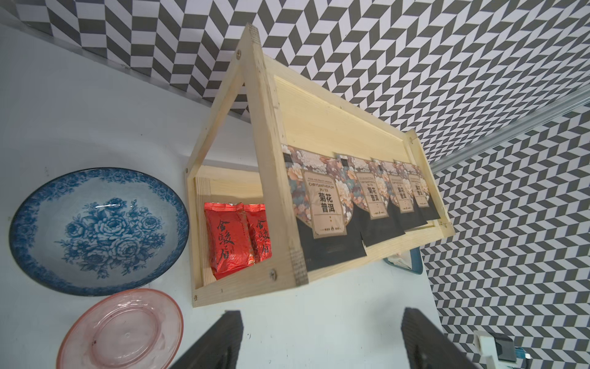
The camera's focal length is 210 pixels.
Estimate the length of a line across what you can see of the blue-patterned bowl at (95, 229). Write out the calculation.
True size ≈ 11.9 cm
Edge pixels: (82, 169), (114, 293)
Size in pixels = √((114 − 82)² + (293 − 169)²) = 128 px
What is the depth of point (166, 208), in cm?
25.2
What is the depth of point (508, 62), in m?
0.434
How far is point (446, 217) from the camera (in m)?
0.323
